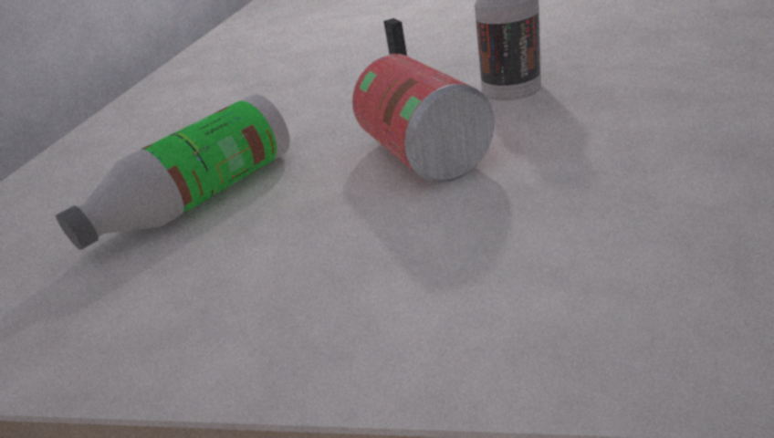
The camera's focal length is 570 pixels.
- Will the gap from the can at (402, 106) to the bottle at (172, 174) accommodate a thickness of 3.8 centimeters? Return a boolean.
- True
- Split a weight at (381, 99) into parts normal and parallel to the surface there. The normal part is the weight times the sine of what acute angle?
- 38°.
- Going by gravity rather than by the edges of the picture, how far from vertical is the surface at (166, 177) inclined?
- 27°.
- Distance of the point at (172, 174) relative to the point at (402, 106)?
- 17.9 centimeters.
